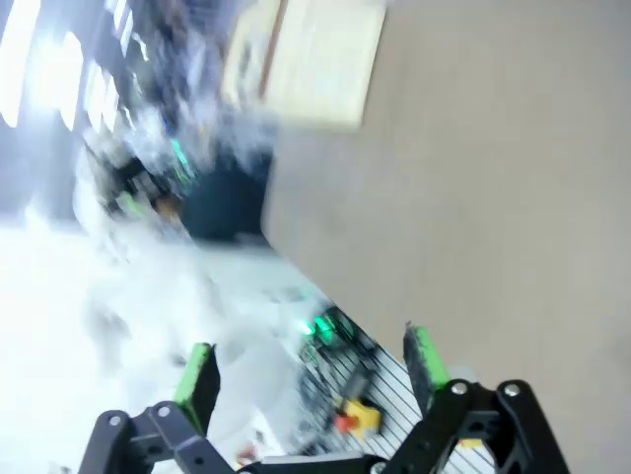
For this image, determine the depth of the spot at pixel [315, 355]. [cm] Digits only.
91.4
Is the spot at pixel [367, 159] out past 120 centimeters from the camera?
No.
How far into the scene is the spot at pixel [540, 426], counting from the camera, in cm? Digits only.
7.4
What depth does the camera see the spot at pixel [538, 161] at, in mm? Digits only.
343
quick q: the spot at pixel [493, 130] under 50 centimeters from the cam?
Yes.
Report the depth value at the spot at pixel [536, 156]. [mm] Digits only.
346
